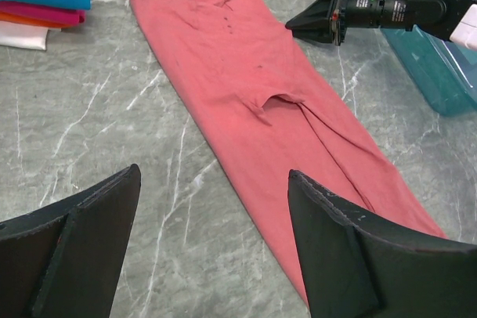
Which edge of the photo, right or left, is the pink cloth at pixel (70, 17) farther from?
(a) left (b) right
b
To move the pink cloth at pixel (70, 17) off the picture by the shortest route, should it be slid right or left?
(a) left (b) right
a
